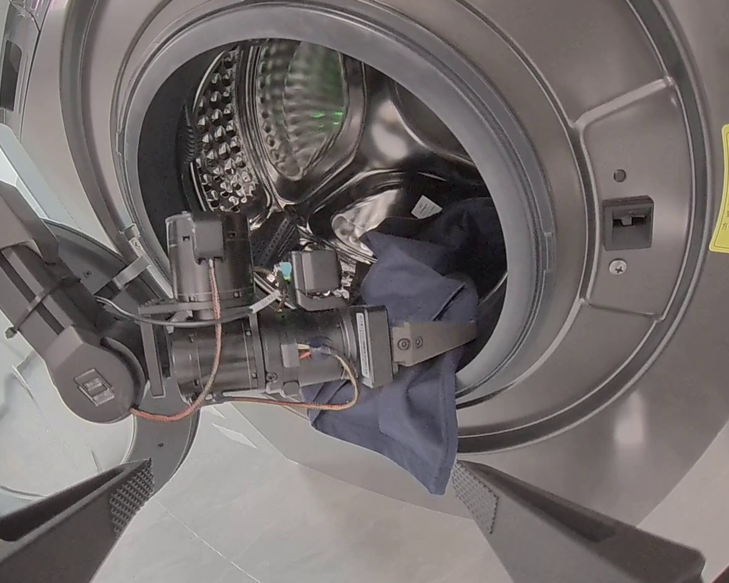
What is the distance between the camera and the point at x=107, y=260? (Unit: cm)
approximately 26.3 cm
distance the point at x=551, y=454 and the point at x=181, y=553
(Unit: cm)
approximately 70.8 cm
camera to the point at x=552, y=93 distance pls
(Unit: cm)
approximately 10.4 cm
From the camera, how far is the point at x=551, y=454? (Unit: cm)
approximately 23.5 cm
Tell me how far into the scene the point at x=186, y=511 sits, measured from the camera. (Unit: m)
approximately 0.567 m
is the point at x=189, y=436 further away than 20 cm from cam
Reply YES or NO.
YES
